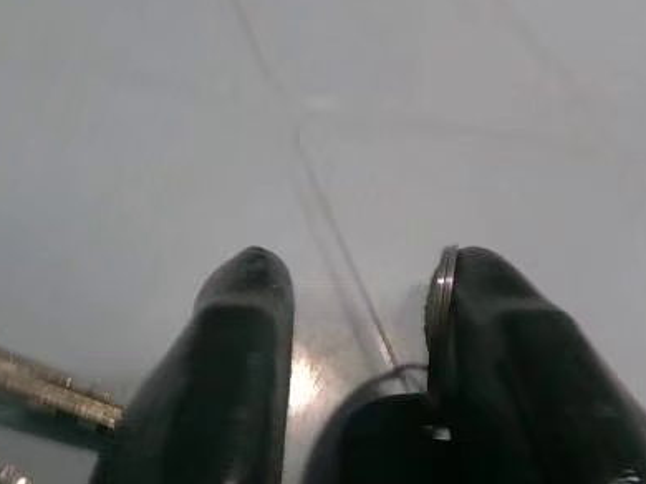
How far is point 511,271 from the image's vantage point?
3.80 inches

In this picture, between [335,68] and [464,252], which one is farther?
[335,68]

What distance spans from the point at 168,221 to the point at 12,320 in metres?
0.033

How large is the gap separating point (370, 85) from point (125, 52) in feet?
0.206

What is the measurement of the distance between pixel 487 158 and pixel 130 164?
9.2 cm

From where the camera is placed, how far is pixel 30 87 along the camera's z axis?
0.131m

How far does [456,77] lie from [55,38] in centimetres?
11.0

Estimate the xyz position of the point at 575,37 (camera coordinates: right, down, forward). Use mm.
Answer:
(93, -76, 250)

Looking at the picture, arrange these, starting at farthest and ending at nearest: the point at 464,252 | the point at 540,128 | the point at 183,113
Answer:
the point at 540,128
the point at 183,113
the point at 464,252

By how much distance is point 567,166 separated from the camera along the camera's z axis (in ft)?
0.607

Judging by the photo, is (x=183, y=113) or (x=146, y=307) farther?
(x=183, y=113)

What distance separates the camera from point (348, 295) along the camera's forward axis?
0.395ft

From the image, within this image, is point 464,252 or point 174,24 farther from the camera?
point 174,24

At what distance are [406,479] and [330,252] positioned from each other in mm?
47

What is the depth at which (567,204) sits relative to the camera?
17.2 cm

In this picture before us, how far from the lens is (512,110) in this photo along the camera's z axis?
195mm

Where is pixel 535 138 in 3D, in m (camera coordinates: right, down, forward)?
(0.059, -0.029, 0.189)

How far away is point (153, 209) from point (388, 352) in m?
0.049

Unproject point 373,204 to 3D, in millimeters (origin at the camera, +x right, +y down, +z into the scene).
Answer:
(11, -8, 144)

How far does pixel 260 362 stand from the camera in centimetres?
7.3

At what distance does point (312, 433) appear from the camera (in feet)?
0.304

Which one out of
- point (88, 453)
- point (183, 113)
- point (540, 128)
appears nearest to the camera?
point (88, 453)

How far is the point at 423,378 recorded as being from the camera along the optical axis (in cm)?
12.8
